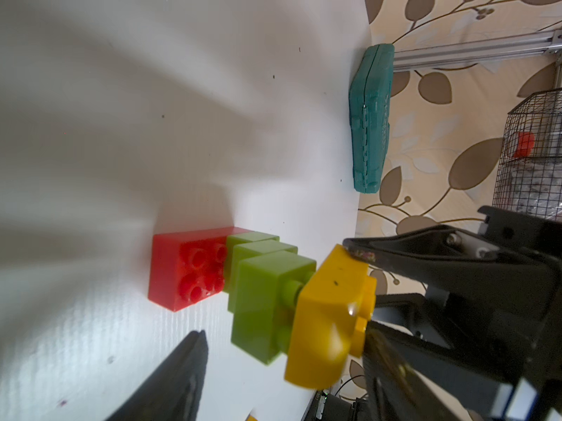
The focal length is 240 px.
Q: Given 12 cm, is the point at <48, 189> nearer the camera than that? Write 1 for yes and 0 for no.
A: 1
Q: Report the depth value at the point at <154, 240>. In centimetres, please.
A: 11.6 cm.
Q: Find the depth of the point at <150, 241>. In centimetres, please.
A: 11.7 cm.
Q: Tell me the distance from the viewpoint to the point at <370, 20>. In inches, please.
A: 21.1 in.
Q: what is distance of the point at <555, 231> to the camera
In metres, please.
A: 0.124 m.
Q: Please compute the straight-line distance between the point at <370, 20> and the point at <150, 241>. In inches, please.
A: 25.7 in.
